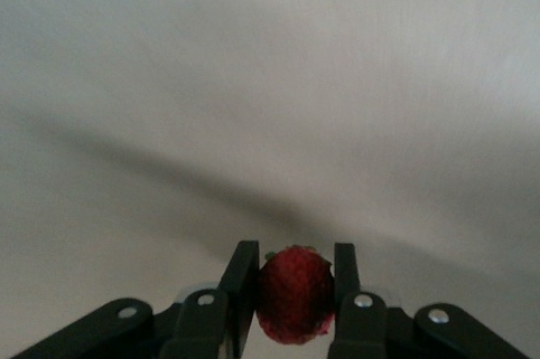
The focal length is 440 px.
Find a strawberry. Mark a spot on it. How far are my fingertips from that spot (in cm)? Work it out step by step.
Where the fingertips would meet: pixel (295, 285), depth ≈ 16.4 cm
Strawberry: pixel (295, 281), depth ≈ 13.8 cm
Ahead = object depth - fingertip depth = 13.8 - 16.4 = -2.6 cm
Right of the fingertips ≈ 0.2 cm
Down from the fingertips ≈ -1.1 cm
Distance = sqrt(ahead^2 + right^2 + down^2) = sqrt((-2.6)^2 + 0.2^2 + (-1.1)^2) = 2.8 cm
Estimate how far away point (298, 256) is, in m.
0.145
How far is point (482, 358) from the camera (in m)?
0.094
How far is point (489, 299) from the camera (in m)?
0.200
